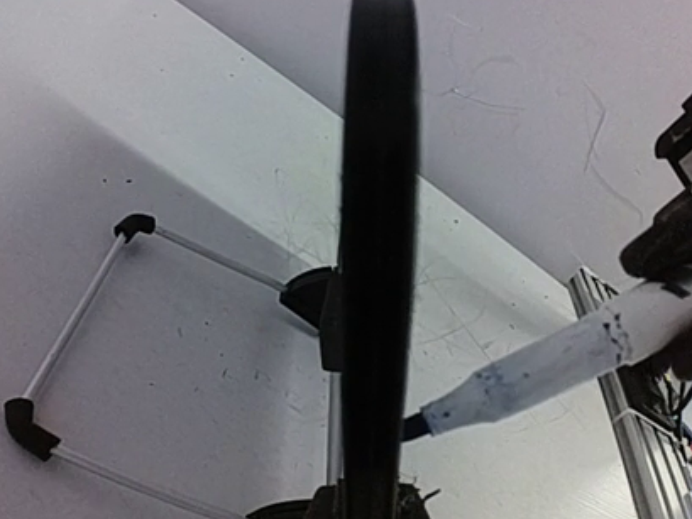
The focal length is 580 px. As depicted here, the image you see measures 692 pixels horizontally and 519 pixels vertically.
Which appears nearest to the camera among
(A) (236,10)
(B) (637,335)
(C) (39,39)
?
(B) (637,335)

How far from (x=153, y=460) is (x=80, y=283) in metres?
0.097

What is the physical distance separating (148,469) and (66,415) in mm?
39

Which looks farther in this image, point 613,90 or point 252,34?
point 252,34

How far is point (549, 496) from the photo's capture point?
0.357 metres

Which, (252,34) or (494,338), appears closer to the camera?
(494,338)

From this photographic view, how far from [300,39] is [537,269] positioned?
1.413 feet

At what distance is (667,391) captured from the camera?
594 mm

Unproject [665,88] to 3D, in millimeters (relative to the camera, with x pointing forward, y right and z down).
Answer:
(635, 410, -213)

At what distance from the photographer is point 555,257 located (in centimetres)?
76.5

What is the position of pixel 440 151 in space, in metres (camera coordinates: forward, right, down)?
(0.731, 0.123, -0.140)

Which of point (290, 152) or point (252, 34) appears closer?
point (290, 152)

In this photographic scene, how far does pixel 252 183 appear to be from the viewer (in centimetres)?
44.6

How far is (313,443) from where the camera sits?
11.03 inches

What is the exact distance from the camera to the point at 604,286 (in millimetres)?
767

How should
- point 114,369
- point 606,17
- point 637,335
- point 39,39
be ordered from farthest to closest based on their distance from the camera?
point 606,17, point 39,39, point 114,369, point 637,335

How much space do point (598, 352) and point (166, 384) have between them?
0.707ft

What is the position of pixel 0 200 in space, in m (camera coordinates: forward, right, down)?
(0.263, -0.181, -0.027)

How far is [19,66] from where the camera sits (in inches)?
14.16

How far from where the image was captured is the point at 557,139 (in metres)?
0.695

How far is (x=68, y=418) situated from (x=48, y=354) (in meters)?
0.032

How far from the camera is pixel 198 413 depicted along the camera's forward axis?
9.89 inches

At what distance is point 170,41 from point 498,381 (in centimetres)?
58.7
